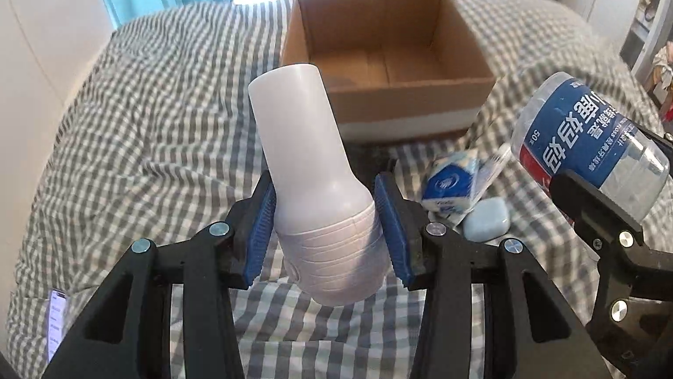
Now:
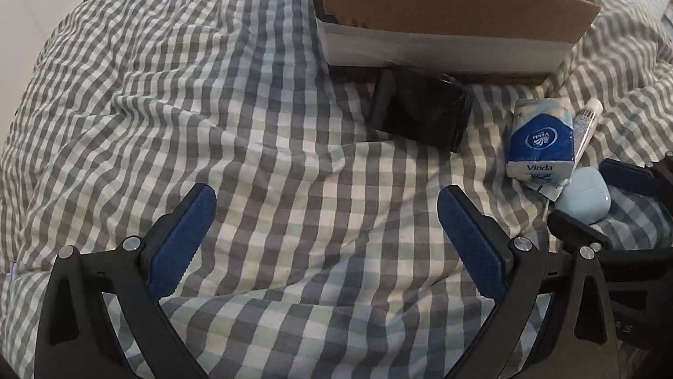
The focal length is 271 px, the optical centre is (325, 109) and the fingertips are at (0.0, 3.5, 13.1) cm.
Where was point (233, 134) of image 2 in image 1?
[241, 191]
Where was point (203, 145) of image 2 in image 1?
[223, 199]
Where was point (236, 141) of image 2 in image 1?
[244, 195]
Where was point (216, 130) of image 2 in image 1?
[230, 188]
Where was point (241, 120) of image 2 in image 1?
[245, 182]
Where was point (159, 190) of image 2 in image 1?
[194, 227]
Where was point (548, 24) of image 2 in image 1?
[454, 101]
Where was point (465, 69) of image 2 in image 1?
[398, 137]
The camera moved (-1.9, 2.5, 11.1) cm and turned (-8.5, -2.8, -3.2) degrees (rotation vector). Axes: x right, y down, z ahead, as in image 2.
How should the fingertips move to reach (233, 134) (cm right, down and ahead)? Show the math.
Match in image 1: (241, 191)
Lens distortion: too large to triangulate
Depth by eye ≈ 16.8 cm
Right of the camera ≈ -6.0 cm
Down from the camera ≈ 1.6 cm
Offset = (right, down, depth) - fingertips = (-6.0, 1.6, 16.8) - (0.0, 3.5, 13.1) = (-6.0, -1.9, 3.7) cm
Between the fingers? no
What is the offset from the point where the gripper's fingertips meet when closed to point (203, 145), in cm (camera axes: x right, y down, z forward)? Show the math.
Match in image 1: (223, 199)
Lens distortion: too large to triangulate
Depth by eye ≈ 16.6 cm
Right of the camera ≈ -8.1 cm
Down from the camera ≈ 2.4 cm
Offset = (right, down, depth) - fingertips = (-8.1, 2.4, 16.6) - (0.0, 3.5, 13.1) = (-8.1, -1.1, 3.5) cm
Between the fingers? no
